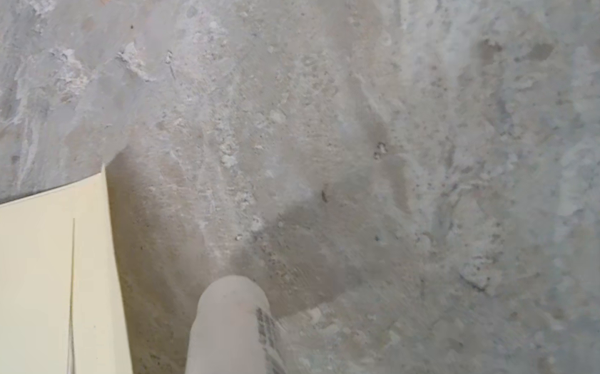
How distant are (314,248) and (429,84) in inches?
2.40

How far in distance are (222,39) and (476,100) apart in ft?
0.311

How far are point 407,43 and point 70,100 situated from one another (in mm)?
150

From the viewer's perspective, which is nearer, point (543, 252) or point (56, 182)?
point (543, 252)

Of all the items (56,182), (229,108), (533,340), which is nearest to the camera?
(533,340)

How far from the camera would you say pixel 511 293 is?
0.143m

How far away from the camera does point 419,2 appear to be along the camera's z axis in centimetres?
16.2

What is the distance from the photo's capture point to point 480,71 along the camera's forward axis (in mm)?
153

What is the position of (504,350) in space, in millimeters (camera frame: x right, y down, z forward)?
(53, 40, 142)

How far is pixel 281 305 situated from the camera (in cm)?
16.4

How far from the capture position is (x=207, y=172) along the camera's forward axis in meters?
0.180

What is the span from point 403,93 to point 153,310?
11.6 centimetres

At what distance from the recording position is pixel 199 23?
0.191 m

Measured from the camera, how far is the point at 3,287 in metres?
0.201

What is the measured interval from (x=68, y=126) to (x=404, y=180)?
0.150 meters

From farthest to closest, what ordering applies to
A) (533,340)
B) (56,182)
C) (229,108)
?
(56,182), (229,108), (533,340)

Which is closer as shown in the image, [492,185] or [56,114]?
[492,185]

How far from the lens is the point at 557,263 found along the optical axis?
141mm

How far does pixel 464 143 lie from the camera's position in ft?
0.499

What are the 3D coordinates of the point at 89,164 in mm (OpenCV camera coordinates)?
(-94, -9, 200)

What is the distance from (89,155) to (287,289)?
0.106 m

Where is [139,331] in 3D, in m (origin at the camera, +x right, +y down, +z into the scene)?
(-0.062, 0.051, 0.180)

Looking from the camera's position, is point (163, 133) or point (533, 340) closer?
point (533, 340)
